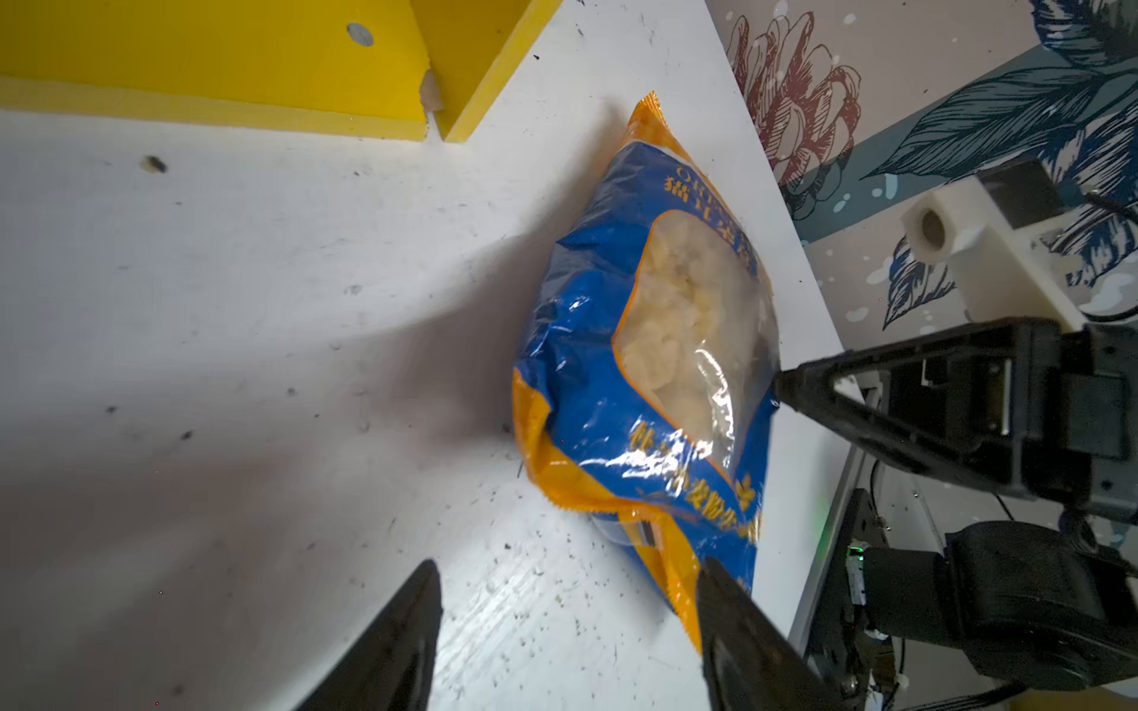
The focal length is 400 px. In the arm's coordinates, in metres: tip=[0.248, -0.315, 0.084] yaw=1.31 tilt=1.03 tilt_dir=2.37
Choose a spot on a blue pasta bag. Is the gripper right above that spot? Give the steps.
Blue pasta bag: at (646, 366)
Going straight down, the gripper lands at: (436, 555)
Gap right in the image ≈ 0.049 m
Gap up in the image ≈ 0.063 m
Image right, in the arm's axes = (cos(yaw), sin(yaw)) = (cos(1.31), sin(1.31)) = (0.258, 0.966)
Image up, in the arm's axes = (-sin(yaw), cos(yaw)) = (-0.966, 0.258)
Move = gap right × image right + gap up × image up = 0.049 × (0.258, 0.966) + 0.063 × (-0.966, 0.258) = (-0.048, 0.064) m
Target = tip + move = (0.248, -0.315) + (-0.048, 0.064) = (0.200, -0.251) m
Distance to move = √((-0.048)² + 0.064²) = 0.080 m
Lined up (within 0.02 m)? 0.080 ≥ 0.02, so no
